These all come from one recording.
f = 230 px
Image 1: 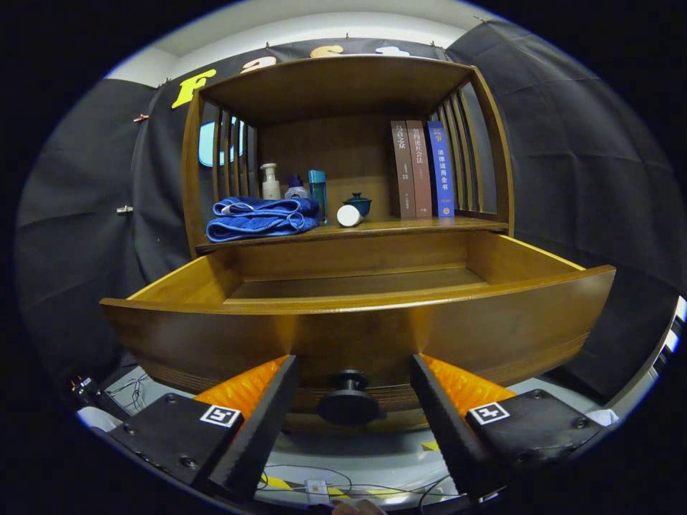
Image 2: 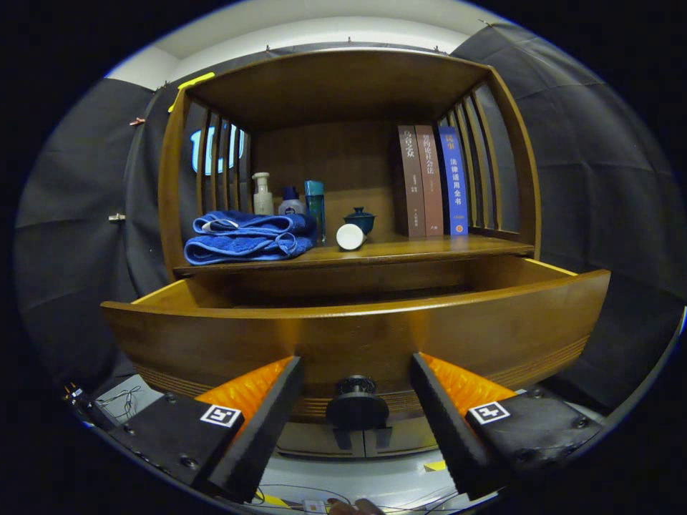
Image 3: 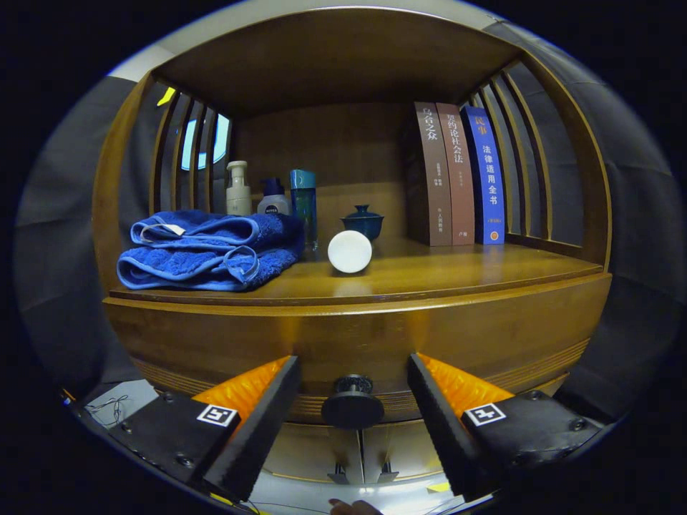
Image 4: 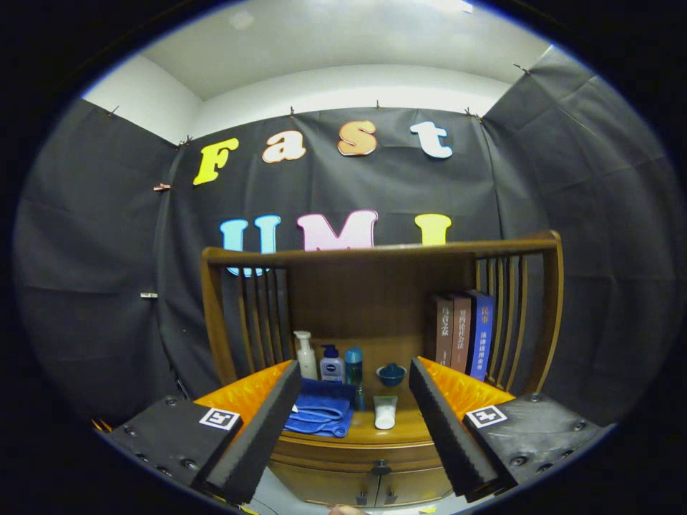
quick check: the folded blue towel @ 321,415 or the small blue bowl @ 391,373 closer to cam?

folded blue towel

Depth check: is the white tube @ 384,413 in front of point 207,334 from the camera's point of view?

yes

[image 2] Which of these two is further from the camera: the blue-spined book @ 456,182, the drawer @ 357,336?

blue-spined book

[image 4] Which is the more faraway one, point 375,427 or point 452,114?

point 452,114

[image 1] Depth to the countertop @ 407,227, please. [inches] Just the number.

13.0

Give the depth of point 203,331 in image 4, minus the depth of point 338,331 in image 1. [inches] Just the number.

35.7

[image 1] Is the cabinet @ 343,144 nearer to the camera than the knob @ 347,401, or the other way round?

knob

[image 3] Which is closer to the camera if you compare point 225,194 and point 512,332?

point 512,332

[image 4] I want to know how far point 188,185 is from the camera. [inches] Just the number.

45.7

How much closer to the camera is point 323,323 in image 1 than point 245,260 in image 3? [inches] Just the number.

1.6

